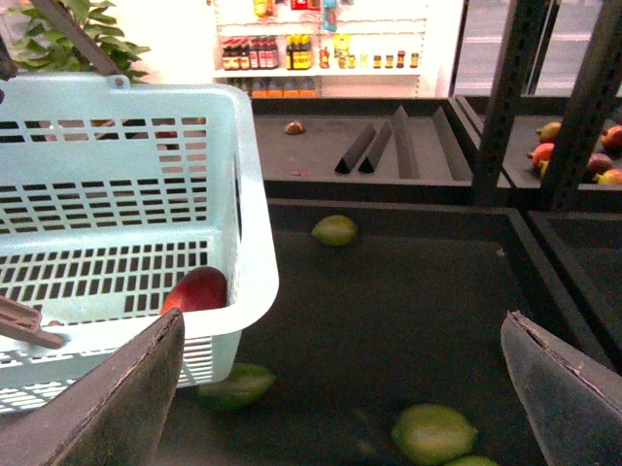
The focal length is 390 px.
> What distance separates the spot at (48, 158) from the camera?
1) 41.5 cm 2) 22.6 cm
1
> Is it the case that the spot at (163, 334) is closer to the camera than the spot at (89, 187)?
1) No 2) Yes
2
> How far does the spot at (78, 349) lie from the point of view of this shot?
1) 9.4 cm 2) 20.6 cm
2
